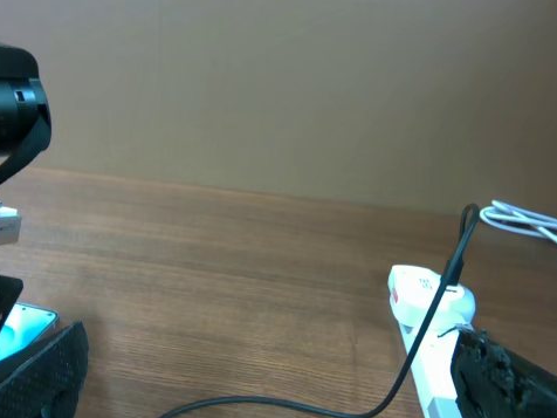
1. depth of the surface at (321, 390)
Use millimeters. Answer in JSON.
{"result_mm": 301}
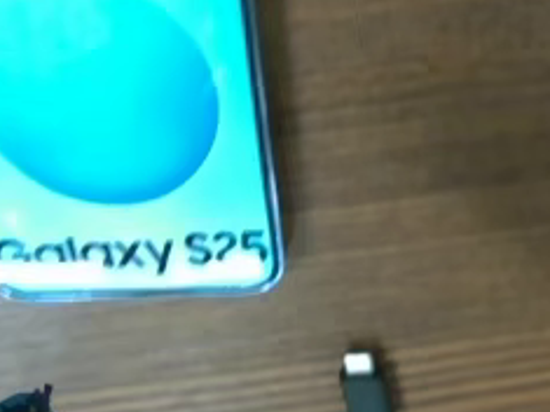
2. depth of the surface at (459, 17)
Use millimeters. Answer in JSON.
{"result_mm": 158}
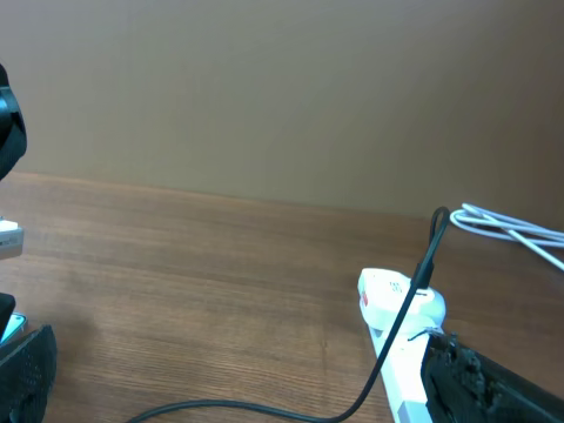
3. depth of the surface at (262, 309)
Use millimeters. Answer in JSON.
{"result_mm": 389}
